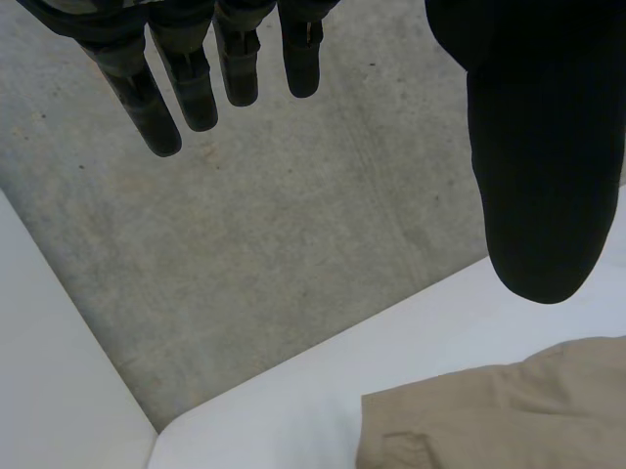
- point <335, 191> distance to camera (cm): 70
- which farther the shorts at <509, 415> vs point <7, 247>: point <7, 247>
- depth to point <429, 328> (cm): 61
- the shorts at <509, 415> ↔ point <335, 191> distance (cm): 44
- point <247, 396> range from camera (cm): 67
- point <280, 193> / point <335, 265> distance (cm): 17
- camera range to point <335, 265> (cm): 72
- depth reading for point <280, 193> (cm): 68
